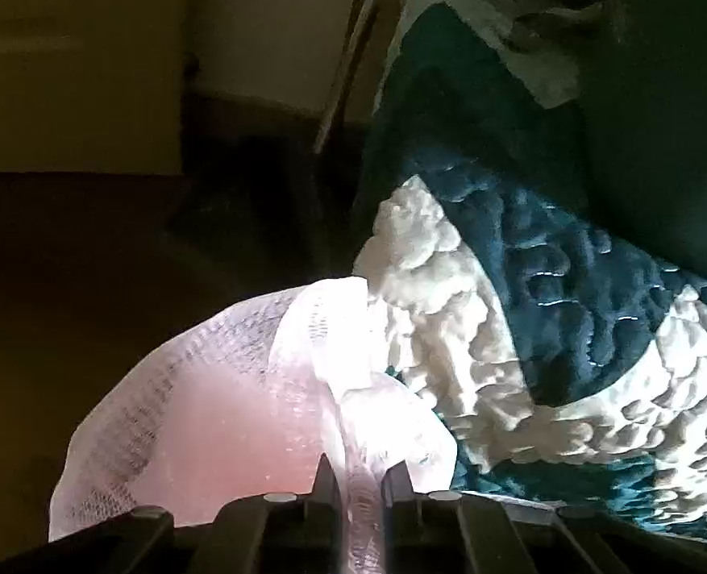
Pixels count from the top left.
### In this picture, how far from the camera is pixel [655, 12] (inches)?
9.1

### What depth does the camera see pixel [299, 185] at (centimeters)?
76.0

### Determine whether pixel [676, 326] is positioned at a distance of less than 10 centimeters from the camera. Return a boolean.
False

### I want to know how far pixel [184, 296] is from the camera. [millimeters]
666

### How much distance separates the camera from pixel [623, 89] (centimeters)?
26.1

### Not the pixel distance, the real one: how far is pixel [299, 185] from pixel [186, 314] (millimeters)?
226

